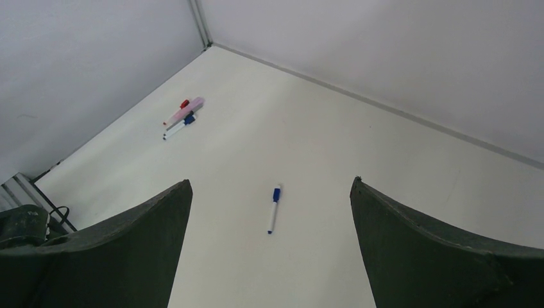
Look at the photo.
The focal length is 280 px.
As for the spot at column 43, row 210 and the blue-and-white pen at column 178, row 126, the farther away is the blue-and-white pen at column 178, row 126.
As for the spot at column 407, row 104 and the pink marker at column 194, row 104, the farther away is the pink marker at column 194, row 104.
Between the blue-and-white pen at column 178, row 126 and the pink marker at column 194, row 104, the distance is 0.09 meters.
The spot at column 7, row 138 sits 0.70 meters from the camera.
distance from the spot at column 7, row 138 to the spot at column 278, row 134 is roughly 0.69 meters
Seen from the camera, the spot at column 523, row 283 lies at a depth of 0.05 meters.
